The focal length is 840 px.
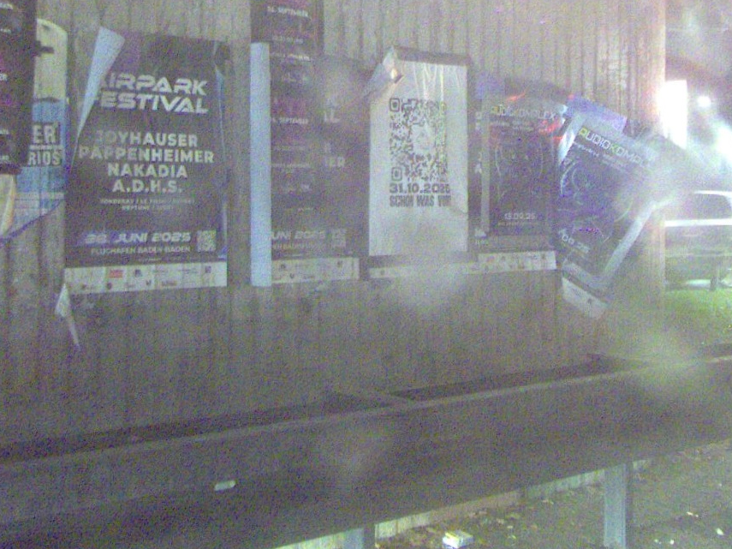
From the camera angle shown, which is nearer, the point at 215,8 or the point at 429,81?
the point at 215,8

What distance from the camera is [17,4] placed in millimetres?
2406

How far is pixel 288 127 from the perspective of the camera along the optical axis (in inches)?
123

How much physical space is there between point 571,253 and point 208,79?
2011mm

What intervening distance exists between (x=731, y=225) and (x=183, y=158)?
16.3 meters

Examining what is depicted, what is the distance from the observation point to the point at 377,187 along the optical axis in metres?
3.41

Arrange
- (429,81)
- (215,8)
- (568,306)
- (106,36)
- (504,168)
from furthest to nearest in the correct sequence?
(568,306) > (504,168) > (429,81) > (215,8) > (106,36)

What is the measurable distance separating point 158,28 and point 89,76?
30cm

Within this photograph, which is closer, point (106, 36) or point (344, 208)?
point (106, 36)

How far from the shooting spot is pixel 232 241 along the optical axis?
3.00 m

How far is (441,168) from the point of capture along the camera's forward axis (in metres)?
3.65

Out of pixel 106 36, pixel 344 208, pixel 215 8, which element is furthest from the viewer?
pixel 344 208

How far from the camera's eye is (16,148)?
2.47 meters

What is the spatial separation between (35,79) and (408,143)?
158cm

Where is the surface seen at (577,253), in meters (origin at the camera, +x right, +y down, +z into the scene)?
(0.96, -0.10, 4.10)

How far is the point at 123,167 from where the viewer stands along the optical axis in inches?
106

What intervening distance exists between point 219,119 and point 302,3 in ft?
1.80

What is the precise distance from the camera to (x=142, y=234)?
2.77m

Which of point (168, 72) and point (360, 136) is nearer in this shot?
point (168, 72)

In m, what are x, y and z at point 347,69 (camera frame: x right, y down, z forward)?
(-0.08, -0.78, 3.30)

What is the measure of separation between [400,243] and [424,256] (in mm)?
150

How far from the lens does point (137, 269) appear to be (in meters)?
2.76

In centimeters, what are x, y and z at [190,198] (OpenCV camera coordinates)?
(-60, -25, 285)
